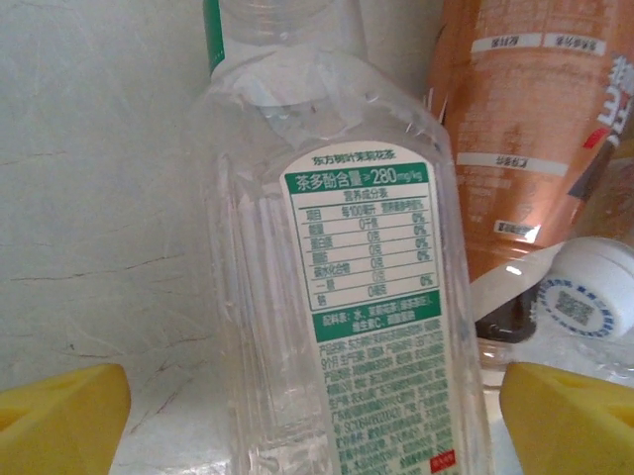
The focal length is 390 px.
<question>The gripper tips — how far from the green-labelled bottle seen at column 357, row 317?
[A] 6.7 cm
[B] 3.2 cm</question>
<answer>B</answer>
